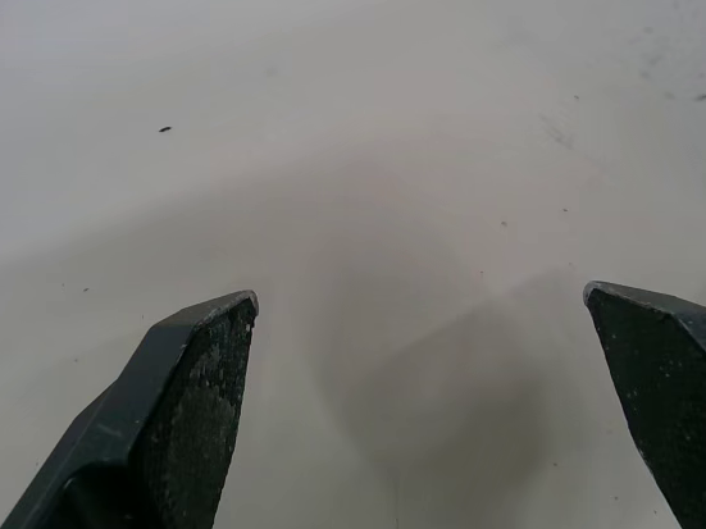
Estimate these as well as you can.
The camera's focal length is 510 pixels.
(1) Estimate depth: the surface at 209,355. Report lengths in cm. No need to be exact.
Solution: 8 cm
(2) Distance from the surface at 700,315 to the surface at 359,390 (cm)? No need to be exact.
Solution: 7 cm
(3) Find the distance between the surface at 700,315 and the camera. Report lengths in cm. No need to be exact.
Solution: 7 cm
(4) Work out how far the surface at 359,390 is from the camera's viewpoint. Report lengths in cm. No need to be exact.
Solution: 12 cm
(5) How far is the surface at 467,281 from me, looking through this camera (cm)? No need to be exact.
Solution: 13 cm
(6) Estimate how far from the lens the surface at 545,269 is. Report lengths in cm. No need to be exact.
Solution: 13 cm
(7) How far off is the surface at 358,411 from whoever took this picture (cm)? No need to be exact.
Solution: 12 cm
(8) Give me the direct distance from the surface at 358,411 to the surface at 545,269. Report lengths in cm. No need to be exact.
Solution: 6 cm
